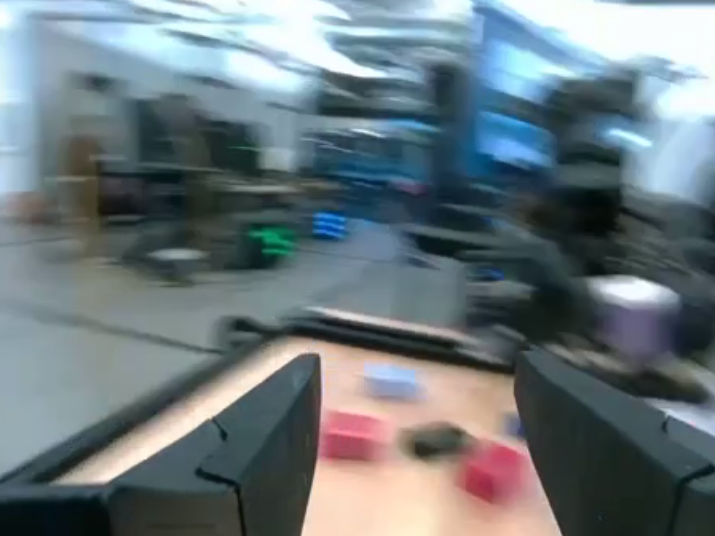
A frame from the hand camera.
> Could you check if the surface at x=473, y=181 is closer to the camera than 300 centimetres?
Yes.
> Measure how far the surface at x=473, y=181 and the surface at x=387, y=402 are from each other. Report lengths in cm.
~75.3 centimetres.
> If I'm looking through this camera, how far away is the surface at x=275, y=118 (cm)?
~534.0 centimetres.
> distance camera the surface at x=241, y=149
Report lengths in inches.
~200.8 inches.
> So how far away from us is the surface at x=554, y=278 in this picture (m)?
~0.366 metres.
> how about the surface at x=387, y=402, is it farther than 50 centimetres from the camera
Yes.
